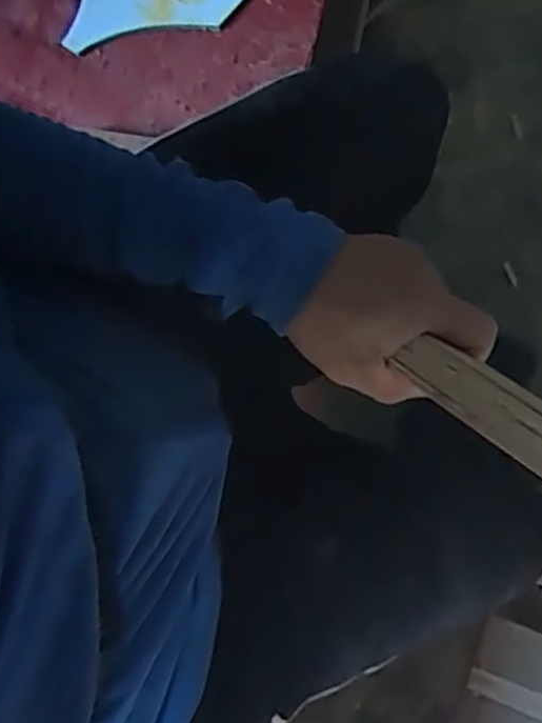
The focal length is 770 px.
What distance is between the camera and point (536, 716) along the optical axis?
2.942 ft

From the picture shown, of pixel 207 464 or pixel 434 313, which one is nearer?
pixel 434 313

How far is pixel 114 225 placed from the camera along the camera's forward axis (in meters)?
0.435

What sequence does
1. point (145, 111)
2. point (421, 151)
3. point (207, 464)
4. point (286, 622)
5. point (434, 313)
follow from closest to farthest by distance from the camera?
point (434, 313) < point (207, 464) < point (286, 622) < point (421, 151) < point (145, 111)

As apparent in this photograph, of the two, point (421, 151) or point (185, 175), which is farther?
point (421, 151)

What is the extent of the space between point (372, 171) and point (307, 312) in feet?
0.946

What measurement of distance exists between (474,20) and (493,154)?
0.894 feet

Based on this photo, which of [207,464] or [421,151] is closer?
[207,464]

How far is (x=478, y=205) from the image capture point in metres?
1.398

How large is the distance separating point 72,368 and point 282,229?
0.432 ft

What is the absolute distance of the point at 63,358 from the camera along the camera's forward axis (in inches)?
16.52

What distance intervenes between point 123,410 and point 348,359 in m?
0.120

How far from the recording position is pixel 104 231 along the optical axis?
439 mm

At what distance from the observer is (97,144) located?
451 mm

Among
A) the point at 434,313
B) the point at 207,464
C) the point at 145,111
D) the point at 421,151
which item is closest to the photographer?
the point at 434,313

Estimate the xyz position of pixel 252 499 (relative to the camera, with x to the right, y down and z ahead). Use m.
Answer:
(-0.011, 0.088, 0.521)

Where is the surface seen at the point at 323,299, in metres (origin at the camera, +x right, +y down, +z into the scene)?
(0.028, -0.033, 0.400)

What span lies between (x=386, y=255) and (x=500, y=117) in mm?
1088

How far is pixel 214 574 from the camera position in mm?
472

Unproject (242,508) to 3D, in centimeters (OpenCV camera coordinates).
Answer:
(-1.7, 9.3, 51.6)

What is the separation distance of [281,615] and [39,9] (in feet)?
1.984

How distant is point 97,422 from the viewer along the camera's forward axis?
40.6 centimetres

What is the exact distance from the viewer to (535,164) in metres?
1.351
